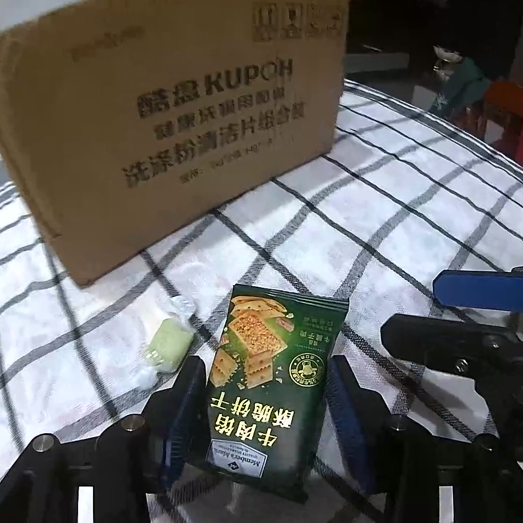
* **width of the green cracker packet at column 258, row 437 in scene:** 4.4 cm
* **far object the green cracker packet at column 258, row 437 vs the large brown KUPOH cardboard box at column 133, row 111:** The large brown KUPOH cardboard box
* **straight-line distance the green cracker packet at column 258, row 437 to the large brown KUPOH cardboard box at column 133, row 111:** 15.0 cm
